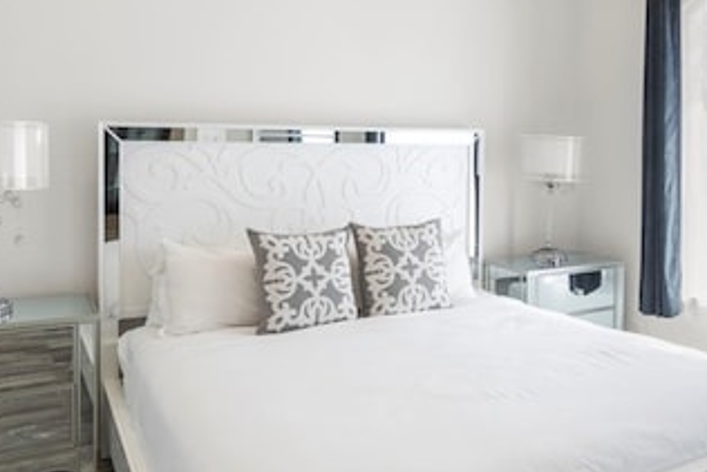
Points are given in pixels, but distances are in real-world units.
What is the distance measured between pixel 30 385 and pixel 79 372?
0.53 ft

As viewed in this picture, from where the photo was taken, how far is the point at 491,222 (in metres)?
4.18

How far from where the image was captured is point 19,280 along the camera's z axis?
3.25 m

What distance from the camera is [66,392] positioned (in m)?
2.94

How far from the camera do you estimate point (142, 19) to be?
3.29m

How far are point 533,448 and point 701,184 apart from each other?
227cm

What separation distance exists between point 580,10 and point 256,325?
2807 mm

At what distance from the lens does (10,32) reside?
312 cm

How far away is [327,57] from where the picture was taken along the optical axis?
365 centimetres

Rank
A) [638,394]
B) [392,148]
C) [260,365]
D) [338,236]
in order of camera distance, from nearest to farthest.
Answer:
[638,394] → [260,365] → [338,236] → [392,148]

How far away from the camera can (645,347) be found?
8.09ft

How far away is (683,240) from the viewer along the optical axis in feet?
11.6

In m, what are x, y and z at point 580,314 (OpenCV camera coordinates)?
(1.27, 0.44, 3.91)

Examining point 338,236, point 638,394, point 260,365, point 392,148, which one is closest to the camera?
point 638,394

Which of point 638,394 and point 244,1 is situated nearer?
point 638,394

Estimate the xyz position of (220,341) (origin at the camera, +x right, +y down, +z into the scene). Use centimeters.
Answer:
(-46, 37, 277)

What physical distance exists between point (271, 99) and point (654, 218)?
6.78 ft

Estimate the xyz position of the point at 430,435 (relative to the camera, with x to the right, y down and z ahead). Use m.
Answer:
(0.20, 0.49, 1.83)

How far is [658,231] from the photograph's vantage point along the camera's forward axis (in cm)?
358

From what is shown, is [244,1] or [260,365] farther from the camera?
[244,1]

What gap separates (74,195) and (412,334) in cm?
160

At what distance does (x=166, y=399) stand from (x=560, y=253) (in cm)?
255

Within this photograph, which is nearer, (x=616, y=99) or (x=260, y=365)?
(x=260, y=365)
